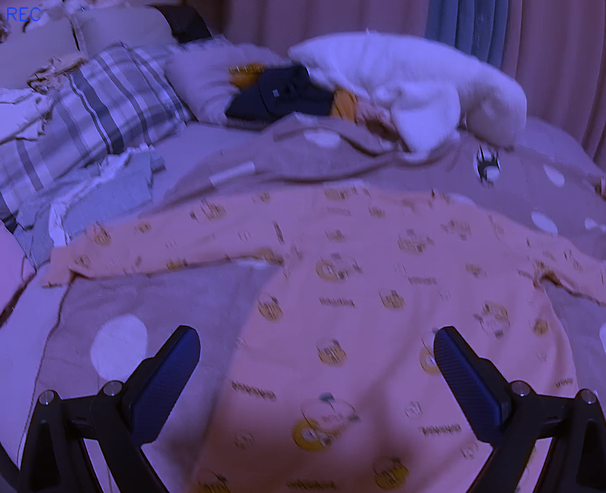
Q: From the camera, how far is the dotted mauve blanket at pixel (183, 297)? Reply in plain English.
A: Roughly 24.2 centimetres from the viewpoint.
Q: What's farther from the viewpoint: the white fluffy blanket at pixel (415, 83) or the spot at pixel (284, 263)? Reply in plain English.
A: That would be the white fluffy blanket at pixel (415, 83).
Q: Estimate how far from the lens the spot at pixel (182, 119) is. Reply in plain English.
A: About 63.9 centimetres from the camera.
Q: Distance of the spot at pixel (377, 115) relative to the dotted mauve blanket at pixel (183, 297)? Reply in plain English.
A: ~47.5 centimetres
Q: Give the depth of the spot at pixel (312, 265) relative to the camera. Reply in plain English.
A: That's 27.7 centimetres.
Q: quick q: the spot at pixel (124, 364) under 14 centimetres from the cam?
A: No
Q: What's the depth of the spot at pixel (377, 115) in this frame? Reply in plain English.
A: About 49.6 centimetres.
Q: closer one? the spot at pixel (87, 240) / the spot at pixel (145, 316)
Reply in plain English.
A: The closer one is the spot at pixel (145, 316).
